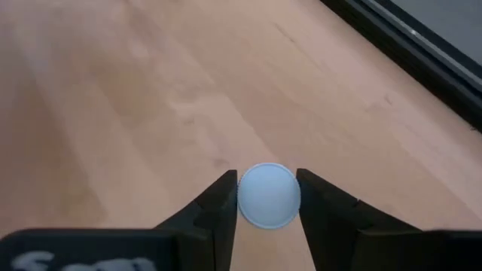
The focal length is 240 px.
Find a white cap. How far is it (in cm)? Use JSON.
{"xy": [268, 187], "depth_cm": 8.9}
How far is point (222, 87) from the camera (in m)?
0.231
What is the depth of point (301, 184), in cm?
9.3
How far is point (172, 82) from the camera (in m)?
0.239
